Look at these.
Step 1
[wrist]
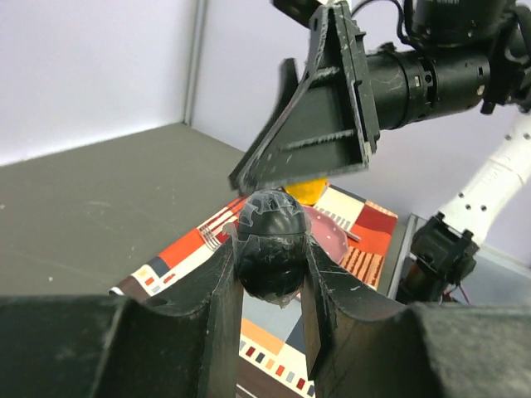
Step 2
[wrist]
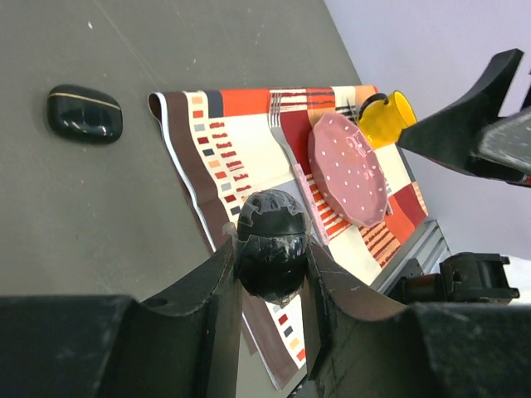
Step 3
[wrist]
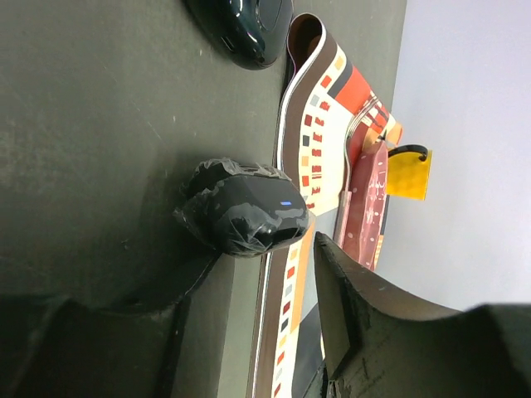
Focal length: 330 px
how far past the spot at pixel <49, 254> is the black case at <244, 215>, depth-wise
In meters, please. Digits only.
0.027
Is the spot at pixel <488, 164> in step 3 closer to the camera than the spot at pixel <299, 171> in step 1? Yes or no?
no
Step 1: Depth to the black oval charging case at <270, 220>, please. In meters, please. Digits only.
0.111
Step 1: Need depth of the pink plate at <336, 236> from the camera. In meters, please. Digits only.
0.634
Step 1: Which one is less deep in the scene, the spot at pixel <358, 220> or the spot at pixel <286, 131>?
spot at pixel <286, 131>
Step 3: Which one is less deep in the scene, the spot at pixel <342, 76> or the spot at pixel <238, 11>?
spot at pixel <238, 11>
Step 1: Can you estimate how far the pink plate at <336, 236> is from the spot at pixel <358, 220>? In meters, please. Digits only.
0.123
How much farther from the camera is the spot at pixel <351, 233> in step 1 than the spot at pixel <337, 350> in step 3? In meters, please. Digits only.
0.576
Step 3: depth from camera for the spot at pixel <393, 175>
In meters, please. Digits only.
0.554
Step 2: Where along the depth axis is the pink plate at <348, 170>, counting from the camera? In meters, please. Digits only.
0.533
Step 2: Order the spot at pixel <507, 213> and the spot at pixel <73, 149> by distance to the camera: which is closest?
spot at pixel <73, 149>
